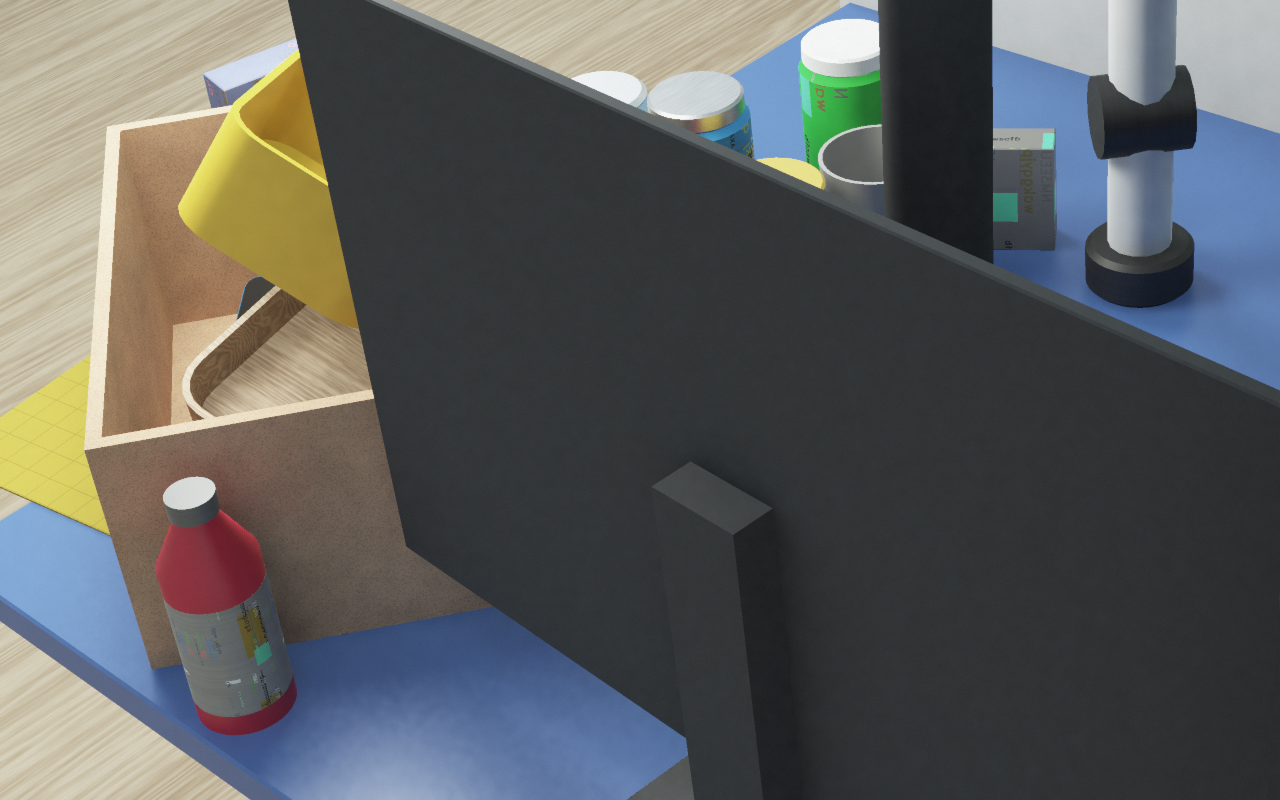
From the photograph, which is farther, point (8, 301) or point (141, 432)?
point (8, 301)

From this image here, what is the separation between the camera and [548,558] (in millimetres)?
1279

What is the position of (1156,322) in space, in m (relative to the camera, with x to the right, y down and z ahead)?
(0.359, -0.054, 1.652)

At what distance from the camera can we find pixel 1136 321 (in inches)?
65.19

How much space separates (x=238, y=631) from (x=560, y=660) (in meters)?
0.196

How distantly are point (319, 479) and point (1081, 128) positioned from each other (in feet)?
2.508

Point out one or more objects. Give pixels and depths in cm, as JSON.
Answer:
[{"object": "bottle", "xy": [222, 614], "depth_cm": 135.9}]

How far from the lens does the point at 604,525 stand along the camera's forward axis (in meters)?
1.213

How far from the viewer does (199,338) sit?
1.765m

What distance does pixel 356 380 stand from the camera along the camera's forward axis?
1548 millimetres

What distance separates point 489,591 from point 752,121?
2.313ft

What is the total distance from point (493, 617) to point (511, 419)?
0.269 metres

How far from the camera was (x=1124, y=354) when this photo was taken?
853 mm

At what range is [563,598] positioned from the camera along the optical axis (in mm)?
1288

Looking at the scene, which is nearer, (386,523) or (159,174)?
(386,523)

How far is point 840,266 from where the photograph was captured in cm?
95.8

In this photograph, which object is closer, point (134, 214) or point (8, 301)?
point (134, 214)

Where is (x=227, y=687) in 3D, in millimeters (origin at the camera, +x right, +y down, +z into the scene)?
(-241, 168, 1390)
